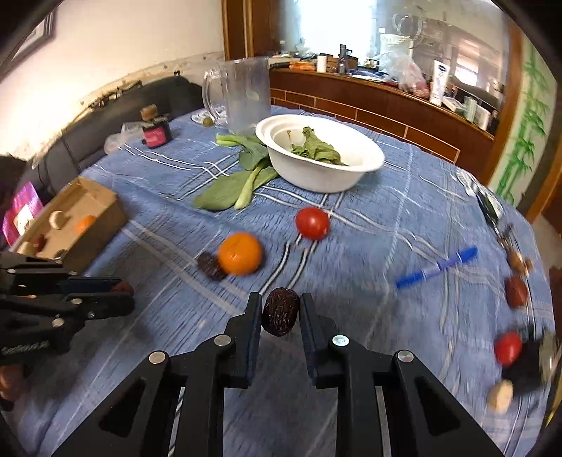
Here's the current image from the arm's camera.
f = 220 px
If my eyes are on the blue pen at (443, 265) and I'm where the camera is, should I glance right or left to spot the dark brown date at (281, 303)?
left
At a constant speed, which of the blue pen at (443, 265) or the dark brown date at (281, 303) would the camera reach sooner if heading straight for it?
the dark brown date
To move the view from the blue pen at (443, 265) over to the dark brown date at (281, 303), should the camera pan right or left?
left
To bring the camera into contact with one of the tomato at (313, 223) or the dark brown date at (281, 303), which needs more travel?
the tomato
